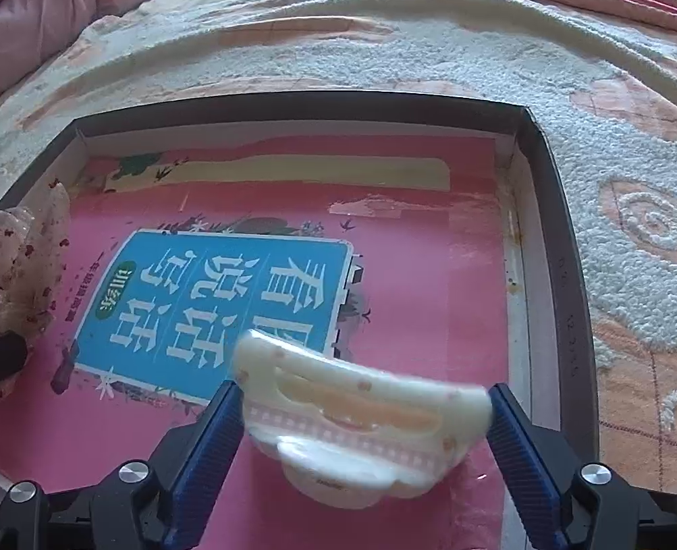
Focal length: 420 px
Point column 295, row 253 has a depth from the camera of 182 mm.
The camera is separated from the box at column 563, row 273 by 129 mm.
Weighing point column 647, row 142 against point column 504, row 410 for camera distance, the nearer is point column 504, row 410.
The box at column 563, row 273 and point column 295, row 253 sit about 111 mm from each other.
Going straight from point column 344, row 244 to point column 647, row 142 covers 219 mm.
